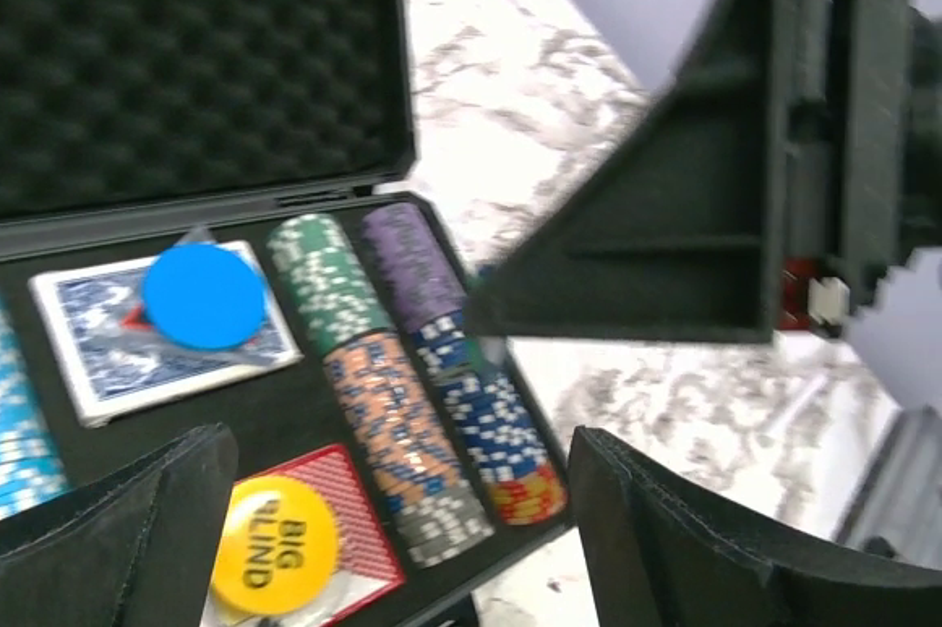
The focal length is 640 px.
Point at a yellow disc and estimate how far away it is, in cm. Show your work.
Pixel: (281, 537)
Endpoints: (264, 614), (296, 480)
Apparent span = √((296 − 264)² + (614 − 480)²) = 138 px
Physical span ≈ 4.9 cm
Depth = focal length × physical span ÷ apparent span = 640 × 4.9 ÷ 138 = 22.7 cm
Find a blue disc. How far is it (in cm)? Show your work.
Pixel: (201, 290)
Endpoints: (143, 297), (265, 297)
Apparent span = 265 − 143 = 122 px
Physical span ≈ 4.8 cm
Depth = focal length × physical span ÷ apparent span = 640 × 4.8 ÷ 122 = 25.2 cm
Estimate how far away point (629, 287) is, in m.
0.165
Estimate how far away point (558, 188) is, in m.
0.522
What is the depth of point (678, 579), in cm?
8.6
